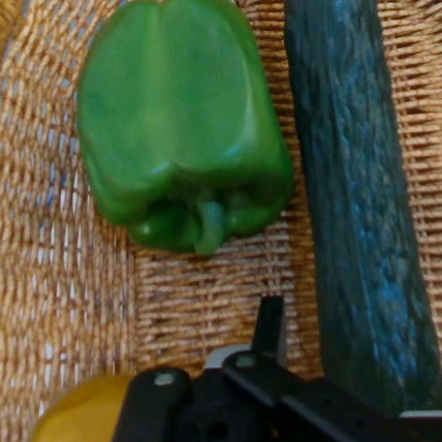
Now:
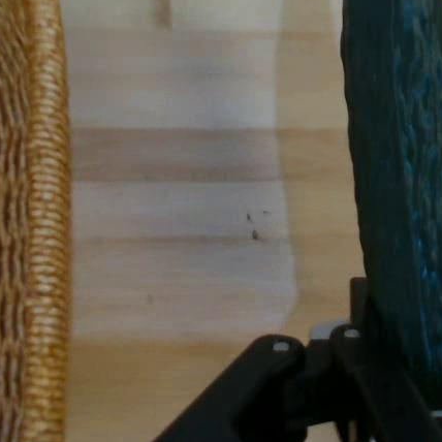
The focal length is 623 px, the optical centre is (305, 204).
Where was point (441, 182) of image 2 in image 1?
moved
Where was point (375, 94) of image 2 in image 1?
moved
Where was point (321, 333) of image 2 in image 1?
moved
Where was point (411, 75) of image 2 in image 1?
moved
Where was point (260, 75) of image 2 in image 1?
out of view
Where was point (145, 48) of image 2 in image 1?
out of view
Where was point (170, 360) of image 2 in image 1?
out of view
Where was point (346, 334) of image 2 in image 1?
on the gripper
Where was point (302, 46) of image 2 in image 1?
out of view
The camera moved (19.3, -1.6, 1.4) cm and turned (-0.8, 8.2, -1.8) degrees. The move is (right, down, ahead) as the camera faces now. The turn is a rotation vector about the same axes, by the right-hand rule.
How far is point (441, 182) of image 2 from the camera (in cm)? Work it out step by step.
In image 1: it moved, so can't triangulate
Estimated depth ≈ 14.7 cm
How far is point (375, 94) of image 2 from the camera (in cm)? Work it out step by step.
In image 1: it moved, so can't triangulate
Estimated depth ≈ 14.9 cm
